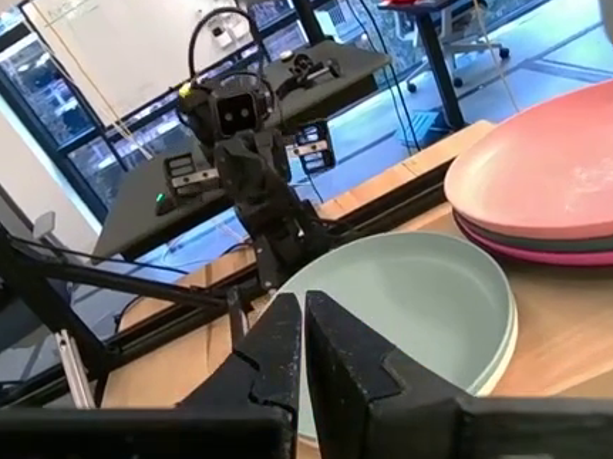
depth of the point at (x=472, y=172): 37.5 cm
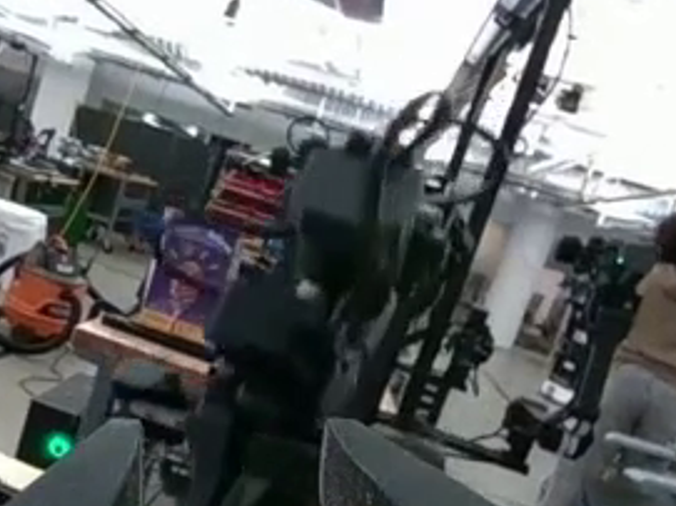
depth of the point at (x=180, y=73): 571.4 cm
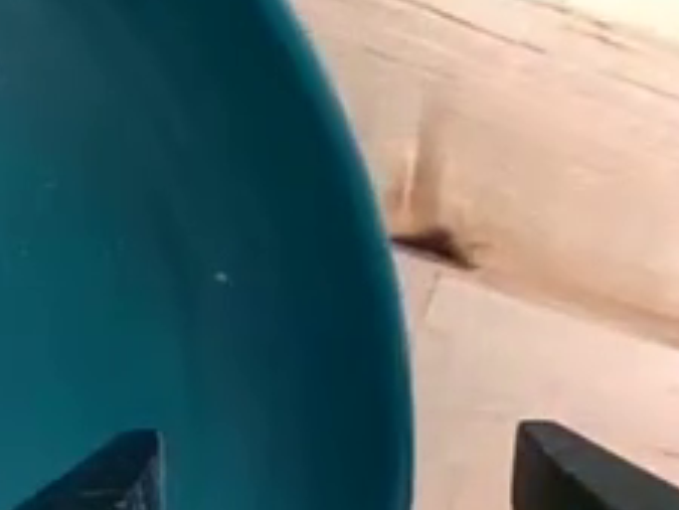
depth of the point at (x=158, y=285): 13.2 cm
